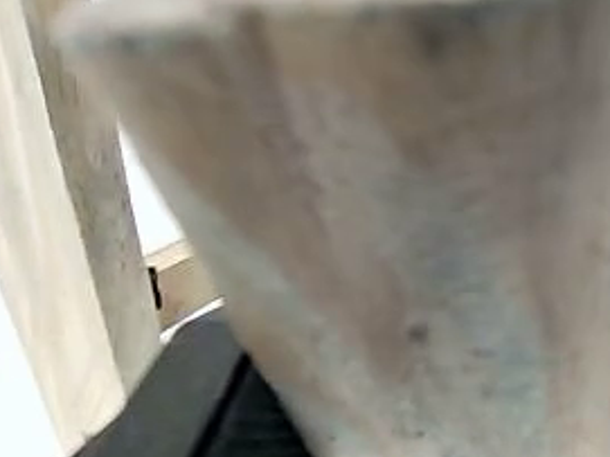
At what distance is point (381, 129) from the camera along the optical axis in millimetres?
46

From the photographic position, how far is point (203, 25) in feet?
0.152

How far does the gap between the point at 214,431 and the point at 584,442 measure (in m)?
0.035

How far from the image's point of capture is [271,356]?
0.065 m

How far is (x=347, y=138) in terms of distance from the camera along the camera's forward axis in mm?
48

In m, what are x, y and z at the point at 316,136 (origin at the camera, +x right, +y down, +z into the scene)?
(0.001, -0.006, 0.048)

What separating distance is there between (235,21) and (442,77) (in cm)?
1.3

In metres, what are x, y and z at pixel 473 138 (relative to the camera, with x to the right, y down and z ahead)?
(0.011, -0.006, 0.045)

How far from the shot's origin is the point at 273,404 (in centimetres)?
7.1

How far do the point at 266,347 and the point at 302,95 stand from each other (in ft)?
0.087

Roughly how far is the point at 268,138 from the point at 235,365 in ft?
0.091

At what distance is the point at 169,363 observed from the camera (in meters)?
0.072

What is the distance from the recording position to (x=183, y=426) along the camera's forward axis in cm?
6.3

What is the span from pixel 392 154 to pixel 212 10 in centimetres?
1.4

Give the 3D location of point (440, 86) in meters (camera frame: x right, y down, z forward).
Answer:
(0.009, -0.009, 0.043)

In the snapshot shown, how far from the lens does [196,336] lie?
2.96 inches

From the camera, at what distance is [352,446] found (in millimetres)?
72

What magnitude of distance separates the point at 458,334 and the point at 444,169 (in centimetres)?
1.6
